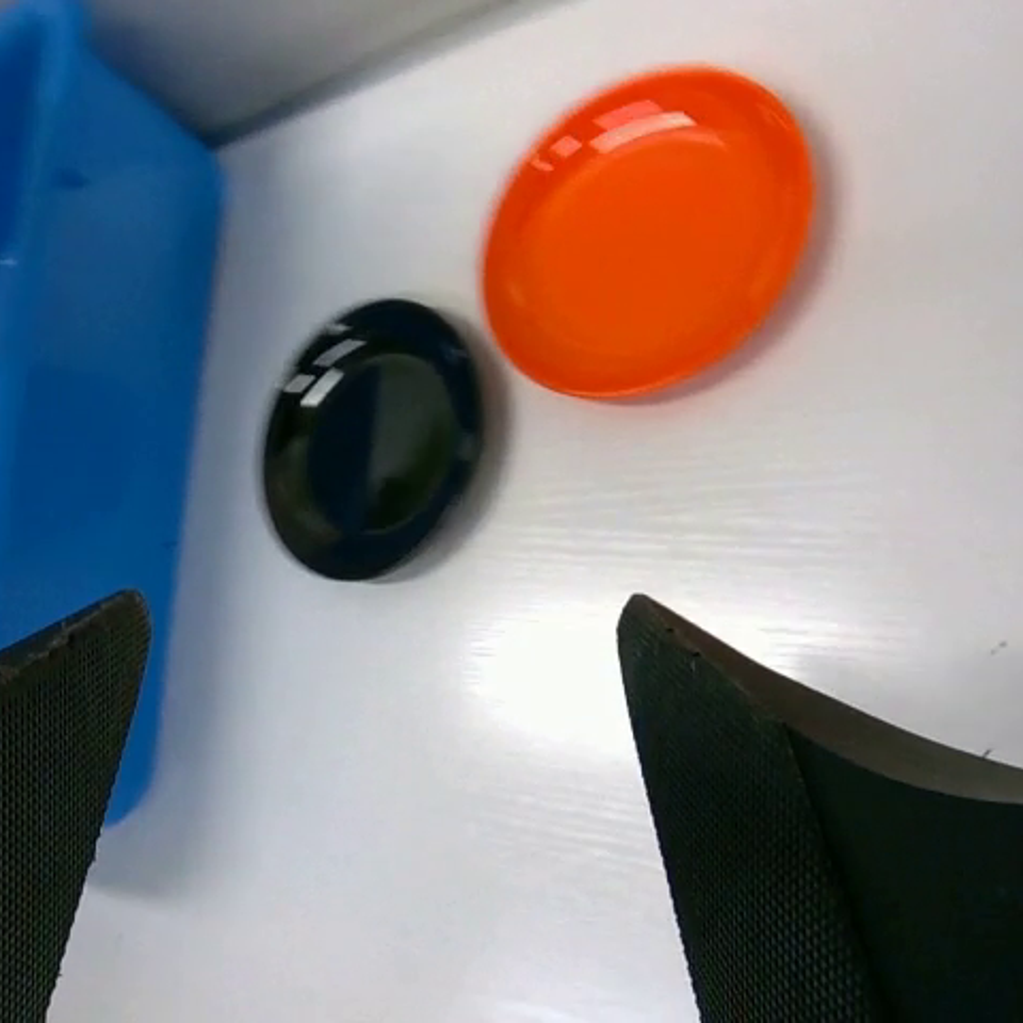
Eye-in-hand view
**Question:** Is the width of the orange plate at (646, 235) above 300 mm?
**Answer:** Nope

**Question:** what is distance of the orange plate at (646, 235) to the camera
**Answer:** 15 in

